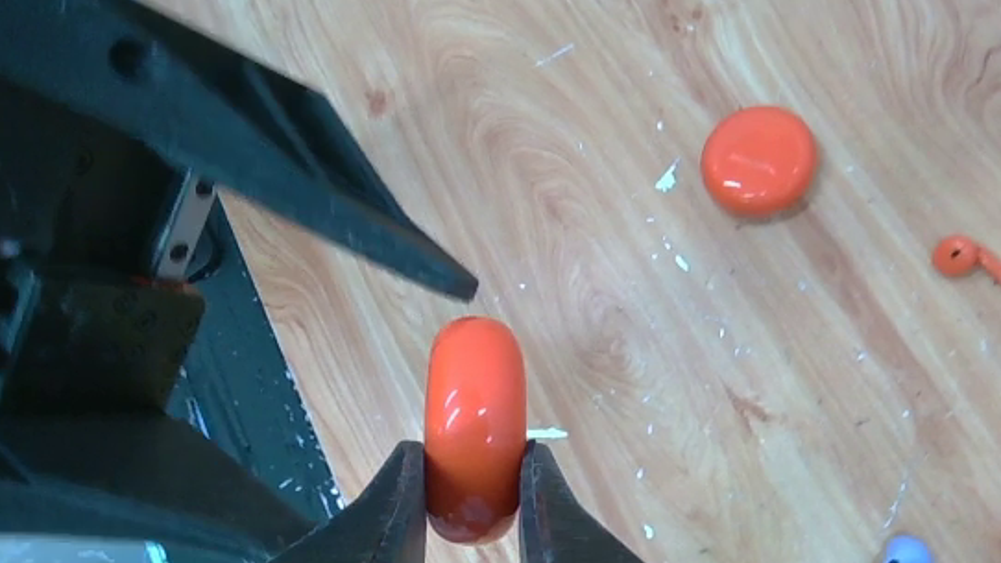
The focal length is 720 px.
Input: Is the width of the orange disc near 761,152 smaller than 30 mm?
Output: no
Input: In the wrist camera image, does the small orange earbud near 959,253 need to be moved right or left to be at the orange disc?
Output: left
Input: In the picture, does the path from the orange disc to the lilac earbud near 909,558 go down or up?
Output: down
Input: For moving the small orange earbud near 959,253 to the lilac earbud near 909,558, state the direction in the image: up or down.
Output: down
